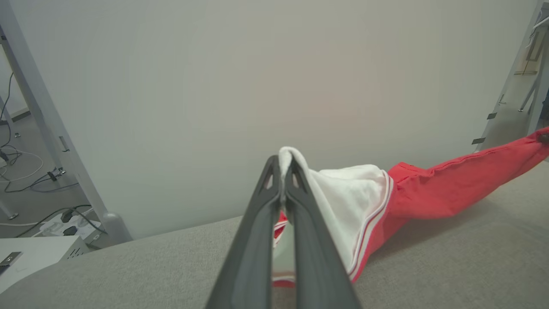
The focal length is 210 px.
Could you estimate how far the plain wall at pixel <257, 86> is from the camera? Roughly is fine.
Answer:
45 cm
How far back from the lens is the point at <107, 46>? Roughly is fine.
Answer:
36 cm
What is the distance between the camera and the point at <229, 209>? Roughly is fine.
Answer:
58 cm
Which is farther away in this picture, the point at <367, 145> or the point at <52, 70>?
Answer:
The point at <367, 145>
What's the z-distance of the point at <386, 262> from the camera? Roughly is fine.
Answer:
25 cm
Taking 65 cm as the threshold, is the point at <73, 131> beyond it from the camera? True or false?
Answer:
False
